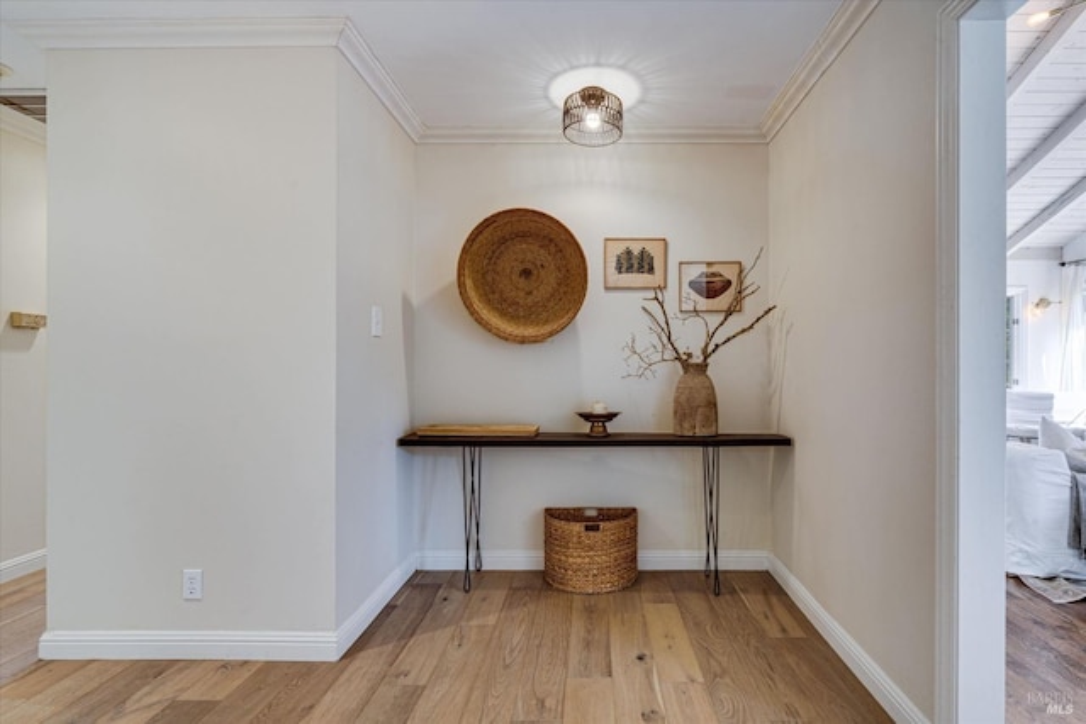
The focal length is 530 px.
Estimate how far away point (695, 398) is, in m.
2.67
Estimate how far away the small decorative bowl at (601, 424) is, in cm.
268.8
